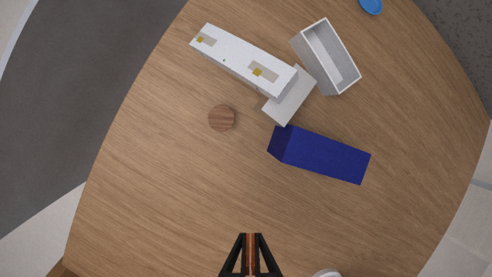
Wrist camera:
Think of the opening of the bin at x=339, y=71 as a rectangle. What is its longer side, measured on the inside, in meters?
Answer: about 0.12 m
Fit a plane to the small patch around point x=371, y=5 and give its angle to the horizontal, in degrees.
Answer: about 1°
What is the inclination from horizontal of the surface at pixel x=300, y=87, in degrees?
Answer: about 0°
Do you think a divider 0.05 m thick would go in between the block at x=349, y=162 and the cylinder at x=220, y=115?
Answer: yes
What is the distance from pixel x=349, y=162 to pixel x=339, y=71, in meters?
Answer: about 0.19 m
